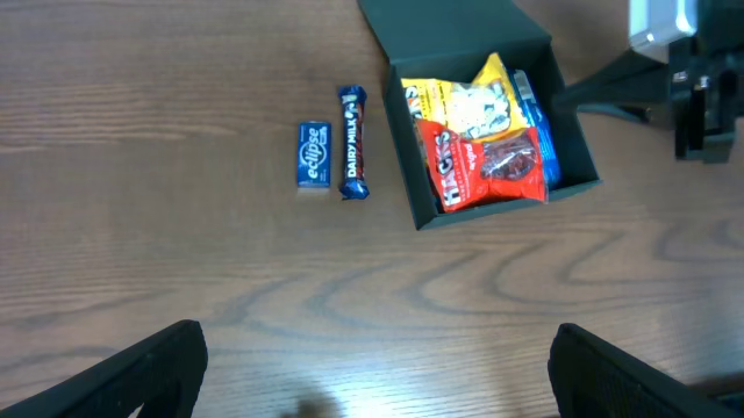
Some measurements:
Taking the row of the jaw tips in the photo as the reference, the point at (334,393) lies below it.
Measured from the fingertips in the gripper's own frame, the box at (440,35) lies 7.8 cm to the right, 6.1 cm up and 42.9 cm forward.
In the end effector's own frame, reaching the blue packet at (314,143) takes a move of 7.1 cm to the left, 5.5 cm down and 36.7 cm forward.
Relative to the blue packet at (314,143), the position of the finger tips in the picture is lower.
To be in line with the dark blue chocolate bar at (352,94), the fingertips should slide 2.7 cm to the left.
